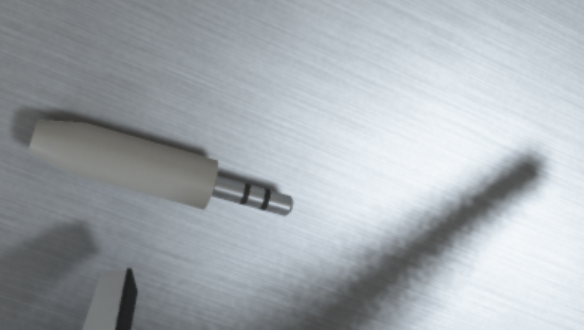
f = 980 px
Query: Is the surface at <262, 197> less than 7.5 centimetres from the camera?
Result: nope
Query: Which has the lower depth value, the plug near <144, 166> or the surface at <568, 260>?
Result: the plug near <144, 166>
Query: How far does the surface at <363, 288> lie from the point of view of this shot?
Result: approximately 17.5 centimetres
